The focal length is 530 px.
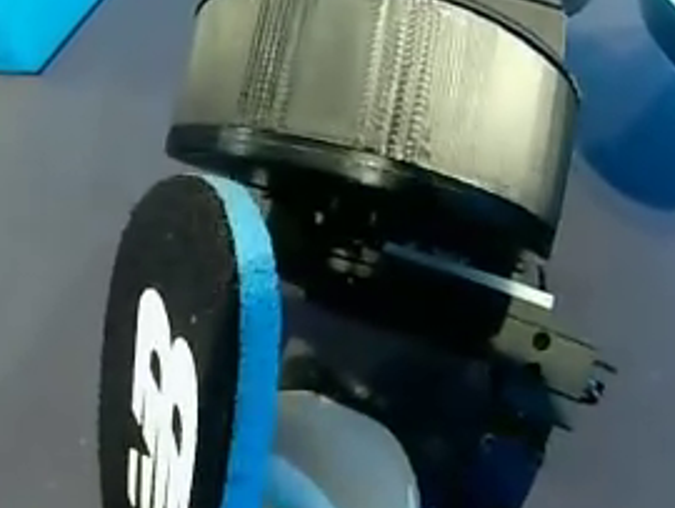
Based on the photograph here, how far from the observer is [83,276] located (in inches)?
9.53

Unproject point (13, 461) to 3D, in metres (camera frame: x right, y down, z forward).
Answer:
(-0.148, 0.096, 0.198)

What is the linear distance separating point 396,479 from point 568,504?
0.124 meters

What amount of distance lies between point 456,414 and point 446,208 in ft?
0.520

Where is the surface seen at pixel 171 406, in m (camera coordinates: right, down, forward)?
(-0.025, 0.023, 0.074)

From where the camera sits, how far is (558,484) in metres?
0.191

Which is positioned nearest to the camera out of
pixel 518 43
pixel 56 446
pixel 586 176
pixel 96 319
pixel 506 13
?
pixel 518 43

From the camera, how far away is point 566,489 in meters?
0.189

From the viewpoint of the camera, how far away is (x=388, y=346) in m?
0.220

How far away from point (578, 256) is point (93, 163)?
26.0cm

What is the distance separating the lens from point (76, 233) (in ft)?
0.836

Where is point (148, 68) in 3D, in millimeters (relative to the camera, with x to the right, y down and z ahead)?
(-112, -122, 311)

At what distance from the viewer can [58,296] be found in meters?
0.238

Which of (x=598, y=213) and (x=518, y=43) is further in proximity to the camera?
(x=598, y=213)

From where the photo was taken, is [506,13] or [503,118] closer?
[503,118]

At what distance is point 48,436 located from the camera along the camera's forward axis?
0.670 feet

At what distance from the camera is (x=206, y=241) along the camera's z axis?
0.064 m

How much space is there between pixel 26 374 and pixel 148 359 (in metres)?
0.185

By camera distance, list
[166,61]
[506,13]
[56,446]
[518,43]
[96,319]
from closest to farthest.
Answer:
1. [518,43]
2. [506,13]
3. [56,446]
4. [96,319]
5. [166,61]

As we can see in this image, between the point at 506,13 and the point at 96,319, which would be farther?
the point at 96,319

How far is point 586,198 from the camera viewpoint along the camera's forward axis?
25.0 cm

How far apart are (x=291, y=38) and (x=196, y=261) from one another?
32mm

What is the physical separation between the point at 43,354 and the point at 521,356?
0.215 meters
